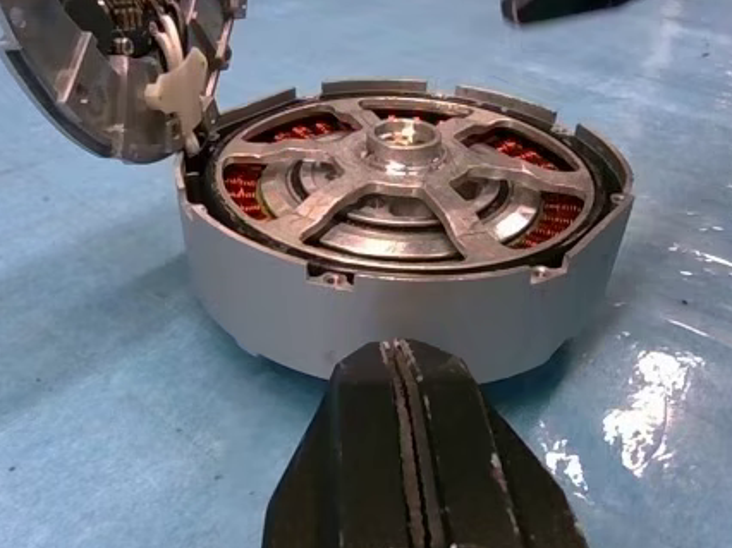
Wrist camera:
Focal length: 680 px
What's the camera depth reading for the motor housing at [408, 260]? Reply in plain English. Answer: It's 11.9 centimetres away.
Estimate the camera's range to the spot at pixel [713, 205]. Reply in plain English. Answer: 21.5 centimetres or so.
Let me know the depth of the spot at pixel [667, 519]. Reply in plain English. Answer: It's 11.9 centimetres away.
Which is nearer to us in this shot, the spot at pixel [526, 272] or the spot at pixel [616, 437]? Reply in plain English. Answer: The spot at pixel [526, 272] sits closer.
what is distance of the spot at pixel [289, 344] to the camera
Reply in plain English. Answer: Somewhere near 11.7 centimetres.
